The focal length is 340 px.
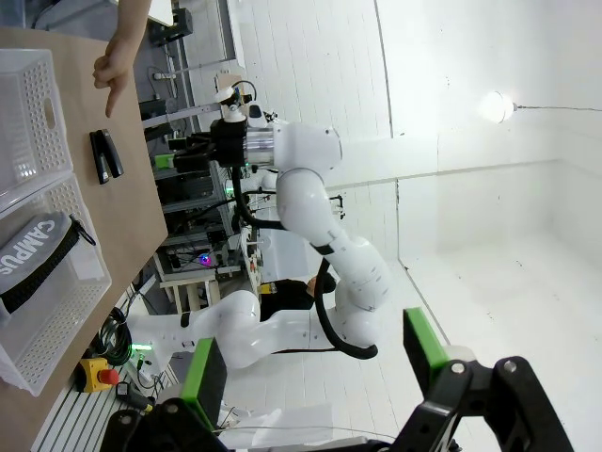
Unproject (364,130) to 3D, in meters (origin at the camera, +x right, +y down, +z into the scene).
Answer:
(0.737, -1.206, 3.927)

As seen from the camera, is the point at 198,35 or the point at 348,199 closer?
the point at 198,35

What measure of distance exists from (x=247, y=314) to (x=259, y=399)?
2.689m

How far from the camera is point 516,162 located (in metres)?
4.158

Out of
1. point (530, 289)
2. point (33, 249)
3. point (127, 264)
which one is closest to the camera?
point (33, 249)

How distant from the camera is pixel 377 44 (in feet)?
11.371

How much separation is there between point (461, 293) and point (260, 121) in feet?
13.211

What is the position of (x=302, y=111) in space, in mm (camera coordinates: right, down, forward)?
(-5, -1387, 3803)

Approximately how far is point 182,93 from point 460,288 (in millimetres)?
4133

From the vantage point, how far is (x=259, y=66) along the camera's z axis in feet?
11.592

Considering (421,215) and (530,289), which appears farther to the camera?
(421,215)

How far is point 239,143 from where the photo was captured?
58.7 centimetres

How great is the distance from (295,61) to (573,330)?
436.9 centimetres

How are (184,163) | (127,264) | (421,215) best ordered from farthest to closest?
(421,215) → (127,264) → (184,163)

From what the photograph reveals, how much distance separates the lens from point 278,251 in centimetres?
282.2

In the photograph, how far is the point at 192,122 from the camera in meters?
3.713

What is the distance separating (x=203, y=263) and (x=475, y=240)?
12.815ft

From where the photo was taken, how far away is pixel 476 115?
3854 millimetres

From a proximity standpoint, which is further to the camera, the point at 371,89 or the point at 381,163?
the point at 381,163

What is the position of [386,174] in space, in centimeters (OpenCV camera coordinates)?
(104.9, -71.3, 418.4)

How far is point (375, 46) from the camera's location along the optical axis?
347.6cm

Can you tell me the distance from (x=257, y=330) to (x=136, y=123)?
664 millimetres

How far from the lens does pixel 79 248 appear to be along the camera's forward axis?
518 millimetres
